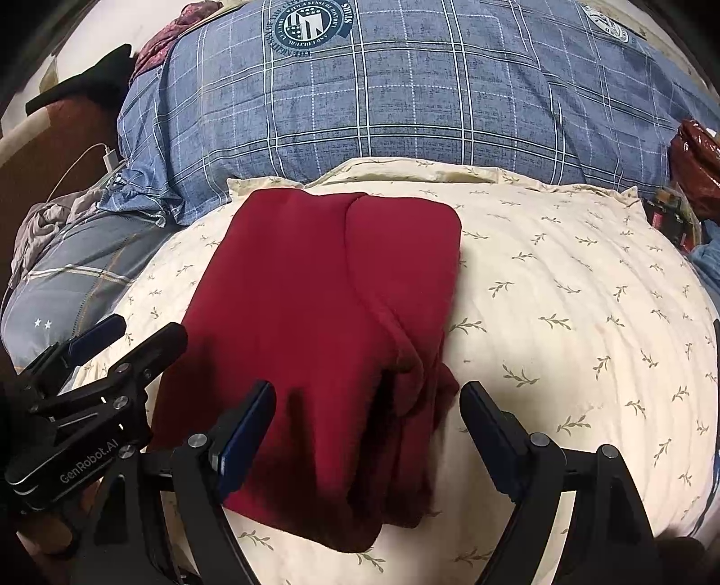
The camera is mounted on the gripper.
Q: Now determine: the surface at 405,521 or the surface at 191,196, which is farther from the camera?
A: The surface at 191,196, by depth.
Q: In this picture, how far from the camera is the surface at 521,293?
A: About 20 cm from the camera.
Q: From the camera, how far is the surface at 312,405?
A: About 12 cm.
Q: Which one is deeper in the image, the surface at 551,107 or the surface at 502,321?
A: The surface at 551,107, by depth.
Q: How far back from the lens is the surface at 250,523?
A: 12 cm from the camera.
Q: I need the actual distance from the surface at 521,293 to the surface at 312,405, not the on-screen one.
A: It comes to 18 cm.
